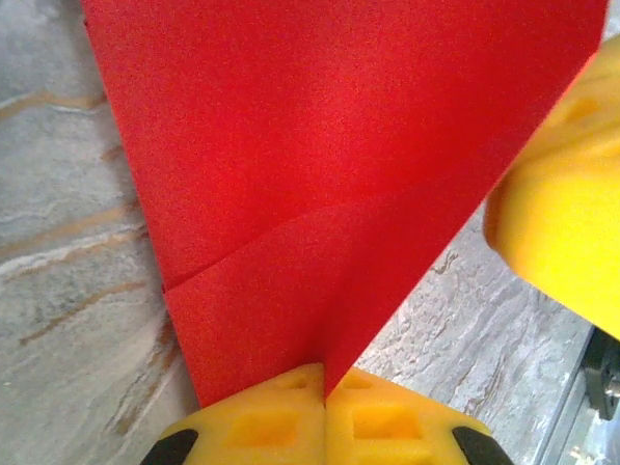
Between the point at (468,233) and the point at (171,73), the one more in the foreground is the point at (171,73).
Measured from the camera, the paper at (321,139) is 0.073 metres away.
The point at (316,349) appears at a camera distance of 0.080 metres.
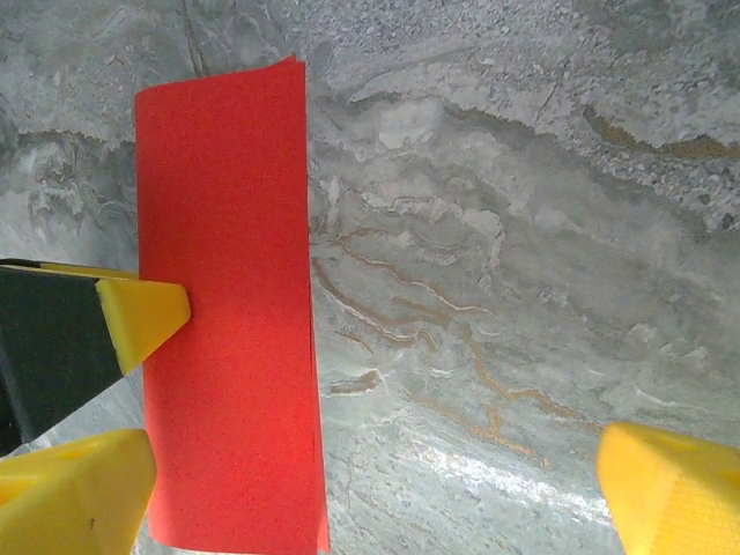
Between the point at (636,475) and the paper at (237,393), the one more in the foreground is the point at (636,475).
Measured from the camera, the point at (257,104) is 0.188 metres away.
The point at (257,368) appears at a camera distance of 0.187 metres.
